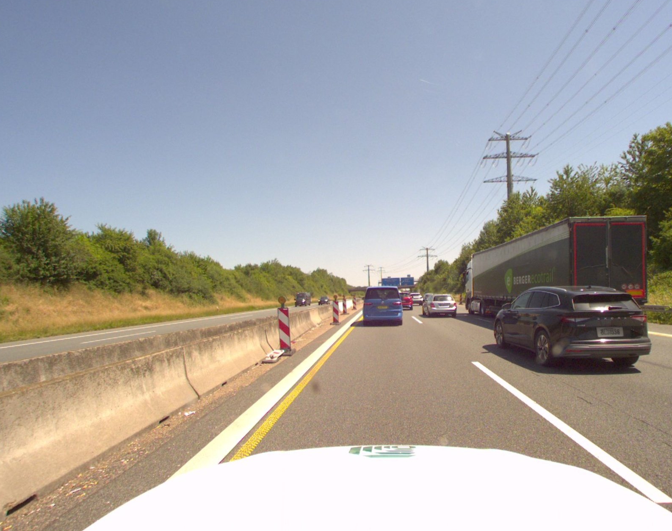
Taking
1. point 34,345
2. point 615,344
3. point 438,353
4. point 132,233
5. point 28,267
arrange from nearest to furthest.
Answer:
point 615,344, point 438,353, point 34,345, point 28,267, point 132,233

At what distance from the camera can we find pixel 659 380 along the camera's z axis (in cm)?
612

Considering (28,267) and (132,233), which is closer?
(28,267)

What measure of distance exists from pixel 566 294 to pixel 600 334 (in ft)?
3.09

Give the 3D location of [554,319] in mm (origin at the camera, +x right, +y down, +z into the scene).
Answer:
(4218, 1011, 7425)

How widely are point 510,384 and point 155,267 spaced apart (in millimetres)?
54771

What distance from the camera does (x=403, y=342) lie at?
12.3m

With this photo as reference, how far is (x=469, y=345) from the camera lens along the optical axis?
11066mm

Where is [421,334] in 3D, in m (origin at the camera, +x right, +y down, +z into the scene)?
(3.14, 2.48, 14.43)

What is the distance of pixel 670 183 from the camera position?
28095 millimetres

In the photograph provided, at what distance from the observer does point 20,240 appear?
36268 mm

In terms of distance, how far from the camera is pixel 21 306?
3098 centimetres

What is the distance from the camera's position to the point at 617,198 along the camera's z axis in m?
36.2

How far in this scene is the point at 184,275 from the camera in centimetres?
5676

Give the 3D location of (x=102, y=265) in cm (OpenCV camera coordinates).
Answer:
(-2350, 15, 4474)

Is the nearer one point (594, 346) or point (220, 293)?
point (594, 346)

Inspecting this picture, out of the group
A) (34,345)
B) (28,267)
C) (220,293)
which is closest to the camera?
(34,345)

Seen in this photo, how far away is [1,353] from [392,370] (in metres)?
16.5

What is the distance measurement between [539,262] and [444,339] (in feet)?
19.0

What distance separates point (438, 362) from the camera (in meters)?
8.54

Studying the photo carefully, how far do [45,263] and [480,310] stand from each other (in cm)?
3457

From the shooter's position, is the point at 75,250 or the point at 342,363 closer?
the point at 342,363

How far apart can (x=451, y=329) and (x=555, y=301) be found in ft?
28.1
